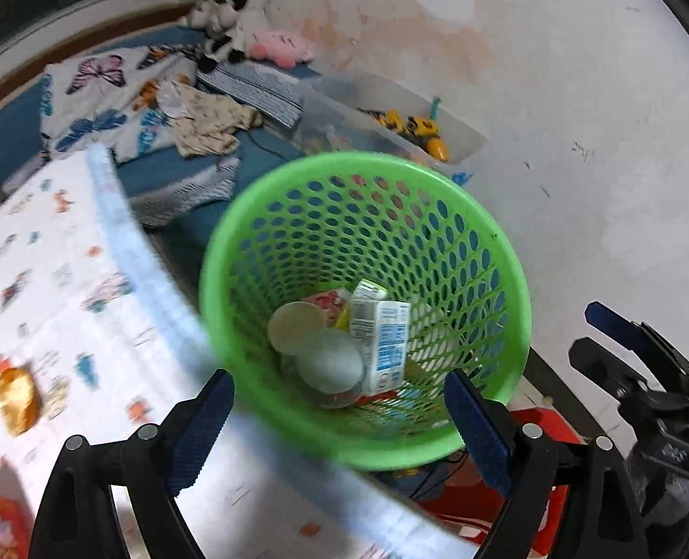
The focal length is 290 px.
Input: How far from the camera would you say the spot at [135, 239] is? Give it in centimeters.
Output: 20.8cm
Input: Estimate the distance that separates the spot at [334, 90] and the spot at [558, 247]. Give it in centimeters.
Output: 77.2cm
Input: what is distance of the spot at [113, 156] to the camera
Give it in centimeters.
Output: 60.6cm
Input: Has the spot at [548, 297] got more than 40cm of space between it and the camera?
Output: yes
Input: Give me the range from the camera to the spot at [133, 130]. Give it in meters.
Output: 0.621m
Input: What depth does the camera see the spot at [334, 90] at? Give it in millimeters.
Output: 689mm
